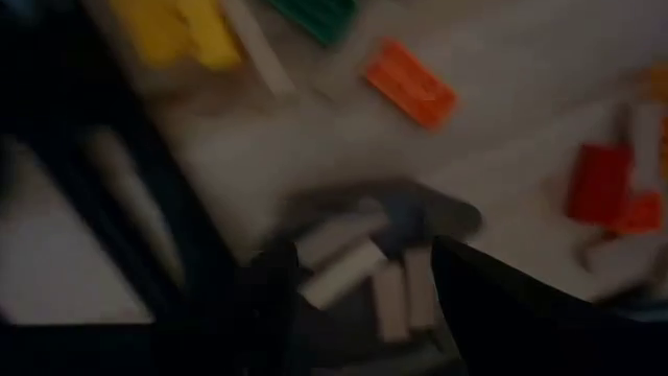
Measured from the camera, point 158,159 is 24 cm away.
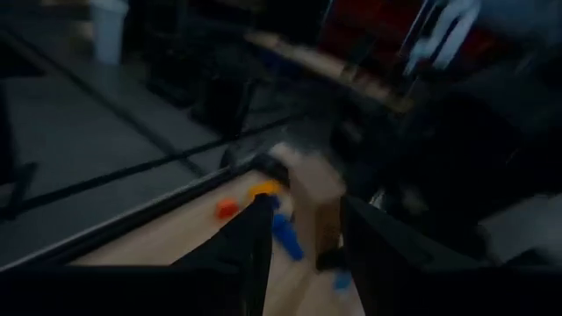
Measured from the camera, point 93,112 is 222 cm away.
